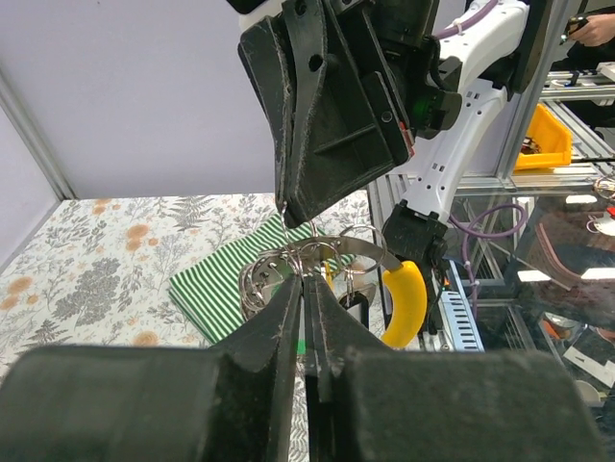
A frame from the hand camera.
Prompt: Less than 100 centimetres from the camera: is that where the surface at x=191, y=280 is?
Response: yes

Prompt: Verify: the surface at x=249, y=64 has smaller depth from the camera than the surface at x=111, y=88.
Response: yes

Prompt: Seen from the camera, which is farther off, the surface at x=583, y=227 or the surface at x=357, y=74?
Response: surface at x=583, y=227

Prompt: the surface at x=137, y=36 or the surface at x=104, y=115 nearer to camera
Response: surface at x=137, y=36

